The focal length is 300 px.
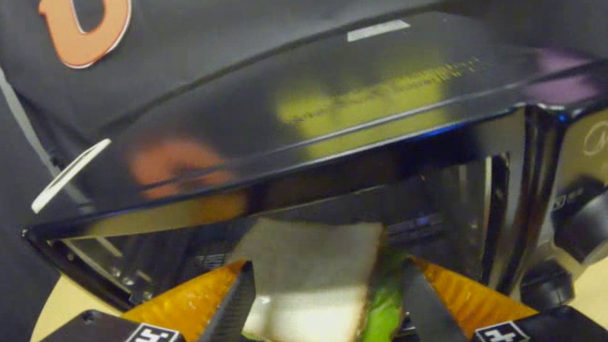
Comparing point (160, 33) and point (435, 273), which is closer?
point (435, 273)

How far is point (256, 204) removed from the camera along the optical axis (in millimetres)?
104

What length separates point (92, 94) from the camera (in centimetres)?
45.2

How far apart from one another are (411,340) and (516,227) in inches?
5.12

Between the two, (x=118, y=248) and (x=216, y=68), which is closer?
(x=118, y=248)

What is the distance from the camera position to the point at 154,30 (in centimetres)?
40.5

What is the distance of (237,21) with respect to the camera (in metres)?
0.41

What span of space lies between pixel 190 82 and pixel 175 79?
34 millimetres

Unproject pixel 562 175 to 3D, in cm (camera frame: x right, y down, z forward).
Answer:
(8.6, 0.4, 7.2)

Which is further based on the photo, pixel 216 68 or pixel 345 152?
pixel 216 68

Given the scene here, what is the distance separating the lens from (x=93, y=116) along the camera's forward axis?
18.69 inches

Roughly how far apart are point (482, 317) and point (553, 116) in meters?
0.08

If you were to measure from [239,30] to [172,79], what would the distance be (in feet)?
0.50

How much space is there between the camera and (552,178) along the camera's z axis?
7.3 cm

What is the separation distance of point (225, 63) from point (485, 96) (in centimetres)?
43.5

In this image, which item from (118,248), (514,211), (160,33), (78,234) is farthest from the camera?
(160,33)

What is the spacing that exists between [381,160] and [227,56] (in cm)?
42.6

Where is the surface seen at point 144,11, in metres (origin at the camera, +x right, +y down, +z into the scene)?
(-0.281, -0.300, 0.385)

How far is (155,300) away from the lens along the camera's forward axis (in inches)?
4.00

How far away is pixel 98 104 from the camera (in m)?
0.47

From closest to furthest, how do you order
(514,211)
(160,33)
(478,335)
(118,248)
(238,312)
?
1. (478,335)
2. (514,211)
3. (238,312)
4. (118,248)
5. (160,33)

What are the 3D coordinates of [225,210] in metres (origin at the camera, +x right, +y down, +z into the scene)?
(-0.029, 0.017, 0.108)

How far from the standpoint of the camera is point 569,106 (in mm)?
61
